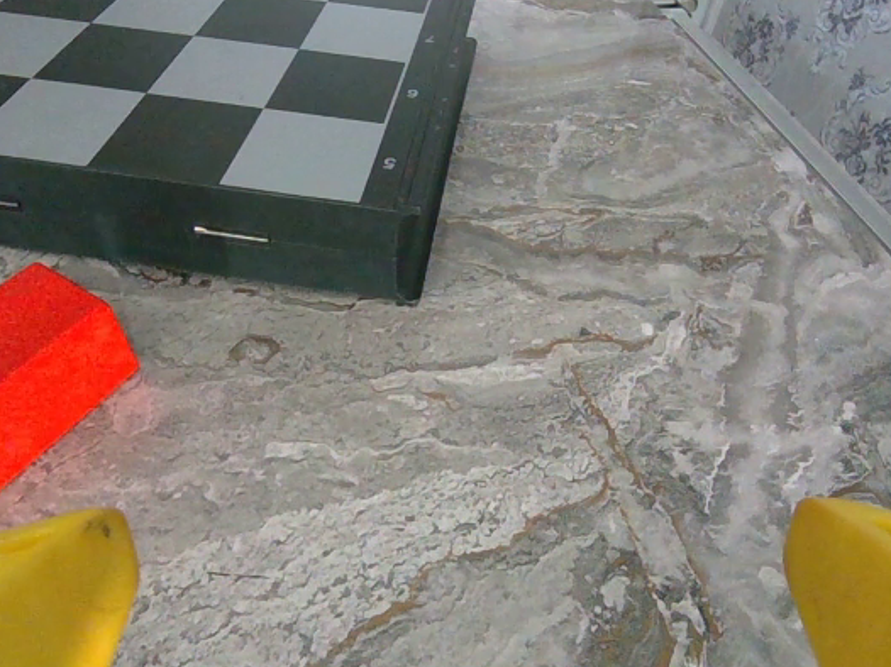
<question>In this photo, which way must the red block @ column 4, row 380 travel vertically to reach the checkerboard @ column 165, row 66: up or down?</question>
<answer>Up</answer>
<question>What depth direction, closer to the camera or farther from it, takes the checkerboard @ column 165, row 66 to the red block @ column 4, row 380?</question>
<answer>Closer</answer>
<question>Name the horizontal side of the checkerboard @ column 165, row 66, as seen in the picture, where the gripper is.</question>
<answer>Right</answer>
